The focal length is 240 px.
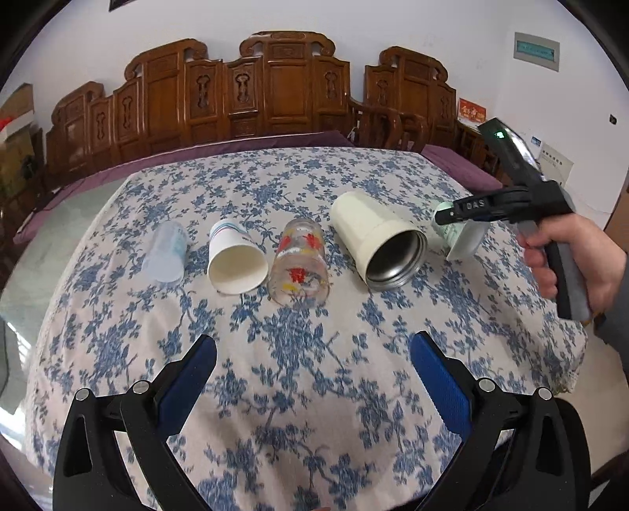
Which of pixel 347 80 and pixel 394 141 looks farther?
pixel 347 80

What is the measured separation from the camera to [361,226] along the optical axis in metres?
0.278

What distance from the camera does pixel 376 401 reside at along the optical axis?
19.9 cm

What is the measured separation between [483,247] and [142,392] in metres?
0.513

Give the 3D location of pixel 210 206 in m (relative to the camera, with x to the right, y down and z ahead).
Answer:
(-0.197, -0.116, 0.419)

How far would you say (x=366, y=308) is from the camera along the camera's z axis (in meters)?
0.277

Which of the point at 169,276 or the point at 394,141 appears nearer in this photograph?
the point at 169,276

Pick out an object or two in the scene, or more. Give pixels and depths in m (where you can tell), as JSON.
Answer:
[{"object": "clear cup", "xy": [165, 252]}, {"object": "tablecloth", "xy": [299, 374], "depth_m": 0.218}]

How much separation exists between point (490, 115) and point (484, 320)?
198.3 cm

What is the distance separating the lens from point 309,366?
0.735 ft

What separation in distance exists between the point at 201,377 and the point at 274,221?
32.4 cm

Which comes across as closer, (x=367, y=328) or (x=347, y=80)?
(x=367, y=328)

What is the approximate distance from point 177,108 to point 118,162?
19.28 inches

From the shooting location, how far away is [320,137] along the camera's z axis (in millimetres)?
1116

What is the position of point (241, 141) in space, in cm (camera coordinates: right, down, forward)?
(-37.1, -64.0, 107.2)

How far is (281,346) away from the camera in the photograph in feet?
0.784

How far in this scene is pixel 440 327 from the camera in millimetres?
261

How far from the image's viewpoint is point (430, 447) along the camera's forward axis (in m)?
0.162
